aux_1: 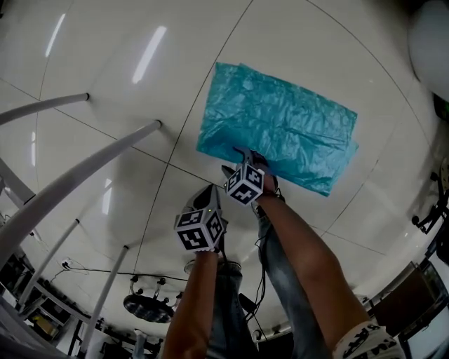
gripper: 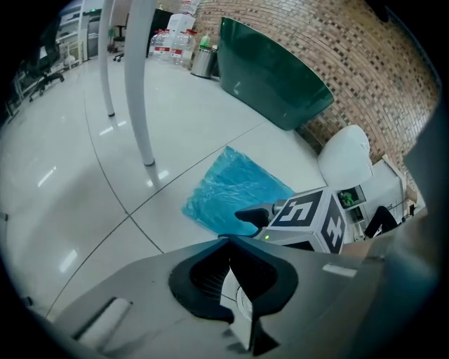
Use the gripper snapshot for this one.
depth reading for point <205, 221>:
24.8 cm.
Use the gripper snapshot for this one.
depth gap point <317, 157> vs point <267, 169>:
54.6 cm.
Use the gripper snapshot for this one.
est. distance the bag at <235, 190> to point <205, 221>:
12.8 cm.
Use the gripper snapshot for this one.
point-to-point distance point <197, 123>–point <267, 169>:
36.9 cm.
